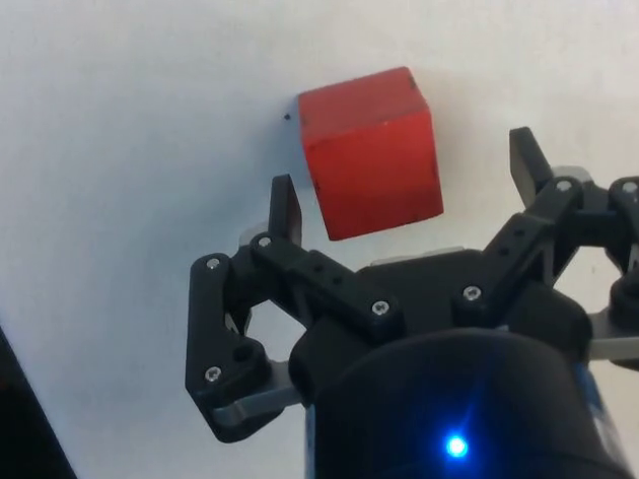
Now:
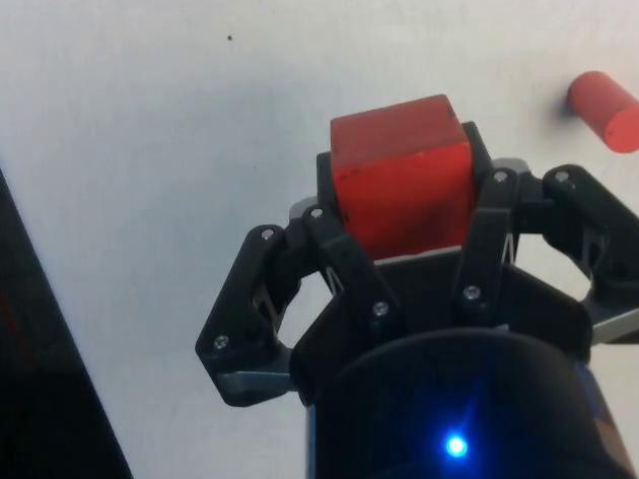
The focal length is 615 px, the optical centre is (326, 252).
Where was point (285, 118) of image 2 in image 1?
hidden
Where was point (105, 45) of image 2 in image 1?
[120, 123]
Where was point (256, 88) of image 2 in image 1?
hidden
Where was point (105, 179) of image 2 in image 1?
[113, 281]
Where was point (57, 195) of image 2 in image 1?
[48, 300]
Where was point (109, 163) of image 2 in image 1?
[117, 264]
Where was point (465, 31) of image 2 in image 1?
[595, 112]
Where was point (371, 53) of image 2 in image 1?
[471, 136]
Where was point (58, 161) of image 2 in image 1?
[50, 262]
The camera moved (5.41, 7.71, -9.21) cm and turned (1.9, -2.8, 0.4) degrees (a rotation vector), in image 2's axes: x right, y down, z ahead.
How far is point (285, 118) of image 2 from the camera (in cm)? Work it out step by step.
In image 1: hidden, so can't triangulate
Depth by eye ≈ 40.3 cm
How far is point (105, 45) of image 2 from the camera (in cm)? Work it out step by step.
In image 1: (120, 123)
Lens distortion: small
Corrected for the turn = (120, 123) rotated by (-1.9, 2.8, -0.4) degrees = (153, 147)
Disparity in y = 147 - 45 = 102 px
Pixels from centre = 147 - 252 = -105 px
Depth = (focal length × move down - pixels from centre × move ahead) / disparity = (615 × 7.71 - (-105) × (-9.21)) / 102 = (4741.65 - 967.05) / 102 = 3774.6 / 102 = 37.0 cm
